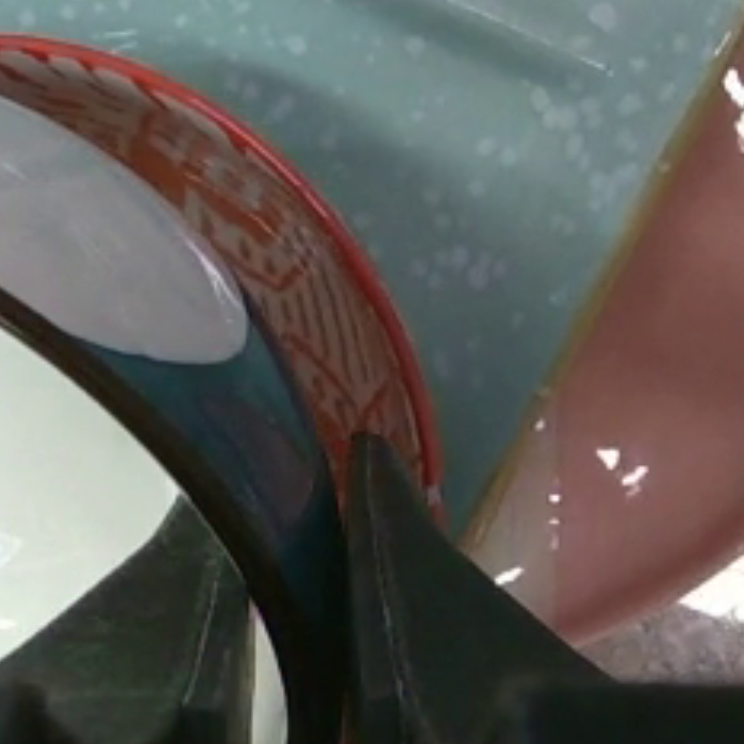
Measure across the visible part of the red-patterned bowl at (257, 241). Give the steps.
True size ≈ 7.4 cm
Edges: (5, 35), (437, 442)
Apparent size = √((437 - 5)² + (442 - 35)²) = 594 px
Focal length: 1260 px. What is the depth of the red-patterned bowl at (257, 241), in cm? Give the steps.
Distance from the camera = focal length · true size / apparent size = 1260 · 7.4 / 594 = 15.7 cm
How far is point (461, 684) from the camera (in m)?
0.076
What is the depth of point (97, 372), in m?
0.096
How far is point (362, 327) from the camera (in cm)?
15.5
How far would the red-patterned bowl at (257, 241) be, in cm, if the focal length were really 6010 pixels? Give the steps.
Distance from the camera = focal length · true size / apparent size = 6010 · 7.4 / 594 = 74.9 cm
